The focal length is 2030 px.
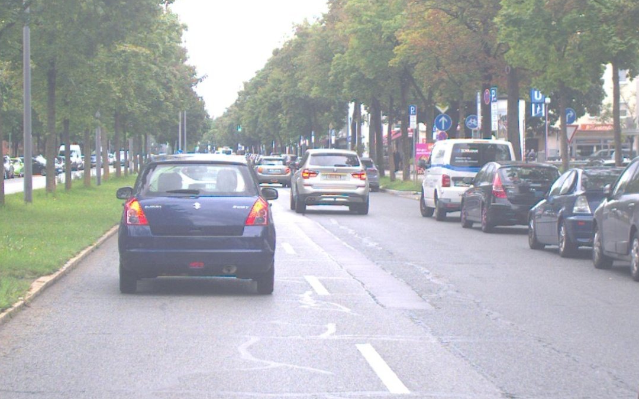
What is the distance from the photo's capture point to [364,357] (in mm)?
15421

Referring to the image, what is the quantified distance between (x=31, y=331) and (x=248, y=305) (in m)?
3.60

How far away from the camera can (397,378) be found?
14.0 metres

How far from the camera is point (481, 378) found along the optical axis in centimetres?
1396

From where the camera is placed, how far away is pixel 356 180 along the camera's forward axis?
5082cm

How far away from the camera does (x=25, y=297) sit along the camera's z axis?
60.3 ft

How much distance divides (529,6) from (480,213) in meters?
7.46

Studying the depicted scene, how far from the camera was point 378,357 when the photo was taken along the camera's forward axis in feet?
50.6

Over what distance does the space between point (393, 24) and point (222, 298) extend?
58598mm

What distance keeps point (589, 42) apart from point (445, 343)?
2745 cm

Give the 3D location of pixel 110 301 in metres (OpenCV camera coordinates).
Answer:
(-2.10, 1.03, 20.34)

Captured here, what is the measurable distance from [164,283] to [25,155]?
20.3 m

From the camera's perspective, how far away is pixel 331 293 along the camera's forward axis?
22.1 metres

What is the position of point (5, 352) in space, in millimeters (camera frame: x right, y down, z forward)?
(-2380, 1154, 15308)

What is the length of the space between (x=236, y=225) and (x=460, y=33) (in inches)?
1580

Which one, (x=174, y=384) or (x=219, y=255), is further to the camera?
(x=219, y=255)

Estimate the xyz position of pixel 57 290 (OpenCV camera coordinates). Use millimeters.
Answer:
(-2734, 946, 21088)

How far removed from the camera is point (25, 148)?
134 ft

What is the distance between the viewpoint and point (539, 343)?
1694 cm
